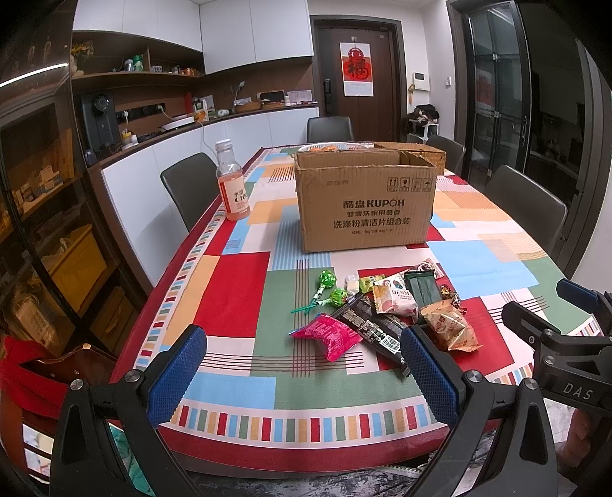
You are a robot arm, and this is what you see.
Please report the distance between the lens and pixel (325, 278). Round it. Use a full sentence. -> In this image, the depth of pixel (325, 278) is roughly 0.33 meters.
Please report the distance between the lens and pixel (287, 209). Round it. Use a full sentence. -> In this image, the depth of pixel (287, 209) is roughly 0.57 meters.
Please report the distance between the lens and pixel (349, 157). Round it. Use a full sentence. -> In this image, the depth of pixel (349, 157) is roughly 0.44 meters.
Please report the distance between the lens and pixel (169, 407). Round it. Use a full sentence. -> In this image, the depth of pixel (169, 407) is roughly 0.06 meters.
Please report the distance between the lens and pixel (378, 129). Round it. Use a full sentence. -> In this image, the depth of pixel (378, 129) is roughly 2.33 meters.
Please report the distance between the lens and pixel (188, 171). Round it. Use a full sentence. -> In this image, the depth of pixel (188, 171) is roughly 0.90 meters.
